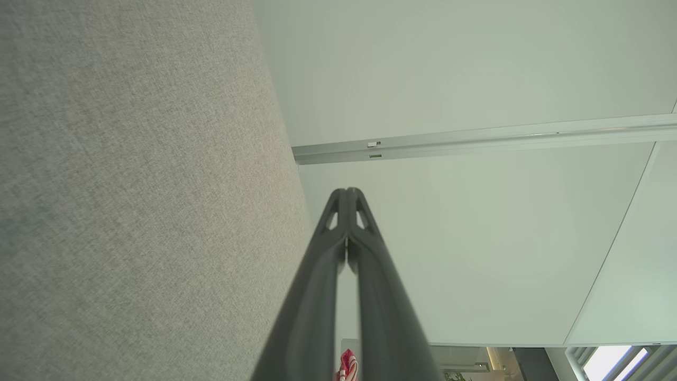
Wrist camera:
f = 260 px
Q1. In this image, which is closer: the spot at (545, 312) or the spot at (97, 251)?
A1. It looks like the spot at (97, 251) is nearer.

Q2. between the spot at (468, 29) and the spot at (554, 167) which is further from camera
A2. The farther one is the spot at (554, 167).

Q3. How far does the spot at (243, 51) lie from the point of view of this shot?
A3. I'd estimate 28.1 centimetres.

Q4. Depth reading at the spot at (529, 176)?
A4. 66.7 centimetres from the camera.

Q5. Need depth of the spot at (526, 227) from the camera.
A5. About 74.8 centimetres.

